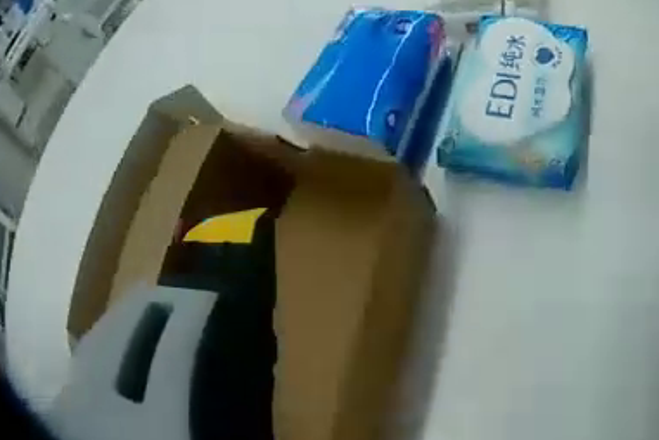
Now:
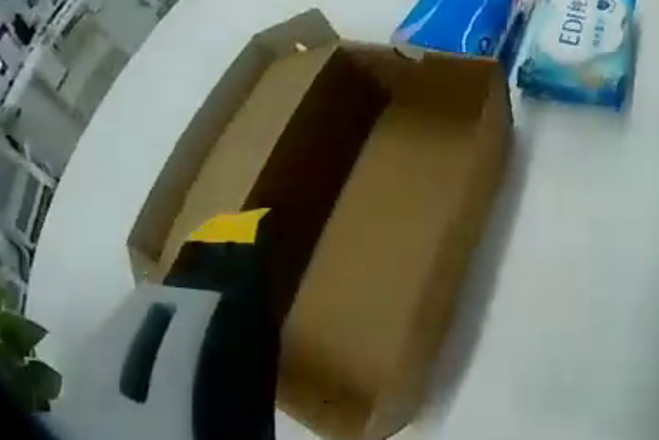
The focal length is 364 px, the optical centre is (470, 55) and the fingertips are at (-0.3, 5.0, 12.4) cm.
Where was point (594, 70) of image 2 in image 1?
[534, 148]
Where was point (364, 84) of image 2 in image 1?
[262, 168]
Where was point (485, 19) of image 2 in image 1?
[393, 84]
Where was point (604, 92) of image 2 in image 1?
[549, 175]
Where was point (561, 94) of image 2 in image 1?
[493, 174]
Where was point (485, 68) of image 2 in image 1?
[384, 167]
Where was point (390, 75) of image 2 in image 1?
[288, 160]
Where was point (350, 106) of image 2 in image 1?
[253, 190]
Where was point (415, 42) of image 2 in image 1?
[311, 118]
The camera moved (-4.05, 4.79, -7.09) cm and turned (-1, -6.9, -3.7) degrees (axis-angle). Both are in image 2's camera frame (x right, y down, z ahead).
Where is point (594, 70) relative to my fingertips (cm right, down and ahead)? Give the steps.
Match in image 1: (534, 148)
Lens distortion: small
With the camera's turn undone = (534, 148) rotated by (1, 6.9, 3.7) degrees = (574, 149)
Parallax in y = 149 - 70 = 79 px
Pixels from centre = 149 - 55 = 94 px
Depth = (focal length · move down - pixels from centre · move ahead) / parallax = (364 · 4.79 - 94 · (-7.09)) / 79 = (1743.56 - (-666.46)) / 79 = 2410.02 / 79 = 30.5 cm
Right of the camera ≈ 10.8 cm
Down from the camera ≈ 1.3 cm
From the fingertips = (right, down, depth) - fingertips = (10.8, 1.3, 30.5) - (-0.3, 5.0, 12.4) = (11.1, -3.7, 18.1) cm
Between the fingers? no
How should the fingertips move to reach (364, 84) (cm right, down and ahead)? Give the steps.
Match in image 1: (262, 168)
Lens distortion: too large to triangulate
Depth ≈ 34.8 cm
Right of the camera ≈ -10.5 cm
Down from the camera ≈ 2.8 cm
From the fingertips = (right, down, depth) - fingertips = (-10.5, 2.8, 34.8) - (-0.3, 5.0, 12.4) = (-10.2, -2.2, 22.4) cm
Between the fingers? no
